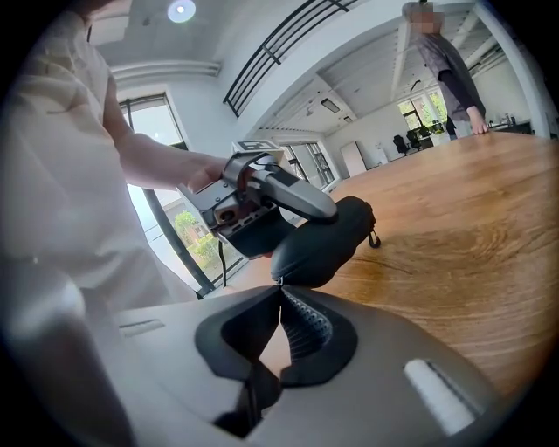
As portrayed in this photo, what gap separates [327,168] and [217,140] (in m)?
4.519

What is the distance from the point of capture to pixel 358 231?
0.122m

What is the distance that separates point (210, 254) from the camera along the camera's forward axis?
7.944 feet

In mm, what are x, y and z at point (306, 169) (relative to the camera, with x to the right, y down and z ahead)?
(889, -1854, 4480)

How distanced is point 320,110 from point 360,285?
14.295 ft

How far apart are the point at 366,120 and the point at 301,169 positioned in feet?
11.003

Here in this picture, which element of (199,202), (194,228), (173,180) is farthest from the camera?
(194,228)

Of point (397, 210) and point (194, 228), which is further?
point (194, 228)

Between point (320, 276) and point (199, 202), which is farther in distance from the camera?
point (199, 202)

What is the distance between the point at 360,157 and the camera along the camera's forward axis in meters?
4.672

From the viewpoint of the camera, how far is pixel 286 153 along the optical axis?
3959 mm

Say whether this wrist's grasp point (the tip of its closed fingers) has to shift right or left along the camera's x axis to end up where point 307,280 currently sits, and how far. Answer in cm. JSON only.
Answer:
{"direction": "right", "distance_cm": 2.8}

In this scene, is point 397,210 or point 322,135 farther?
point 322,135

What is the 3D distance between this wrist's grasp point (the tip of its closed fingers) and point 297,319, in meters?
0.036

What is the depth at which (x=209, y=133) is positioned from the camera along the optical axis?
2.171 metres

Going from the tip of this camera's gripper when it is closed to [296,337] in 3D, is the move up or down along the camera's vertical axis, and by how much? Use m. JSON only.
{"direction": "down", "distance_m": 0.032}

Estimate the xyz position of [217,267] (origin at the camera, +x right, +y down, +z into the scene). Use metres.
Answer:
(-1.288, 0.936, 2.457)

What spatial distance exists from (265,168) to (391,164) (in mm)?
736

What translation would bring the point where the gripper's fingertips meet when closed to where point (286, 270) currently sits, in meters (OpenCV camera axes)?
(0.012, -0.012, 0.000)

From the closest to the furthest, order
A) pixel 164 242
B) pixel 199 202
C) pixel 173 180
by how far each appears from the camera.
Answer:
pixel 199 202, pixel 173 180, pixel 164 242

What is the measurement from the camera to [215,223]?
0.155 m

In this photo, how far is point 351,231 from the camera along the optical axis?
118 mm

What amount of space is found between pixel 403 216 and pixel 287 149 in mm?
4495

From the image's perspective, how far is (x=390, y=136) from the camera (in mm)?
3538

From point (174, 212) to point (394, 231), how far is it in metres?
2.918

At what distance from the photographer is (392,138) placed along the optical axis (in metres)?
3.530

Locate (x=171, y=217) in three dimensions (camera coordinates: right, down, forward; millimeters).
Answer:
(-2037, -72, 2040)
